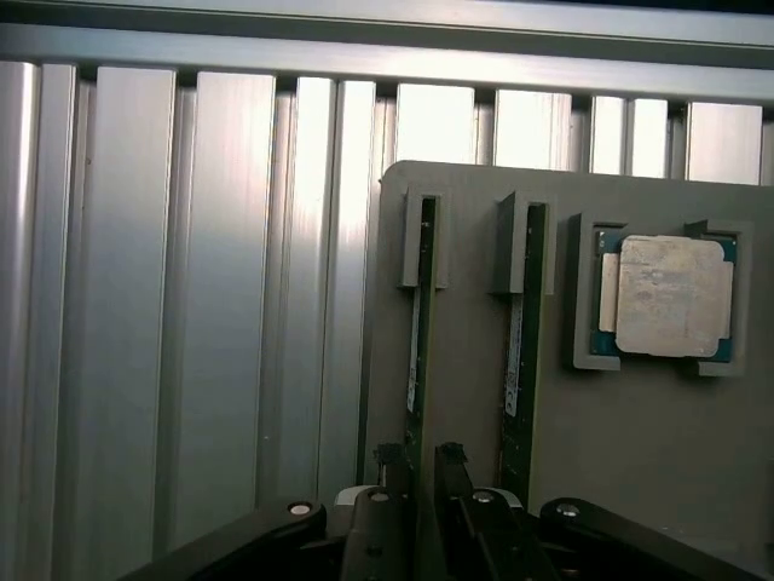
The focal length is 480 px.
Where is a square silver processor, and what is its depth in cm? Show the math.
Pixel: (671, 295)
Endpoints: (670, 356), (677, 236)
Size in the image = √((677 - 670)² + (356 - 236)²) = 120 px
Actual size ≈ 4.4 cm
Depth = focal length · actual size / size in the image = 480 · 4.4 / 120 = 17.6 cm
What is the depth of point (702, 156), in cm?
19.3
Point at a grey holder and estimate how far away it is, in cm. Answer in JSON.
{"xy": [677, 473], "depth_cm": 18.4}
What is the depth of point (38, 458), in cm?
18.6
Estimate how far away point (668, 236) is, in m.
0.183
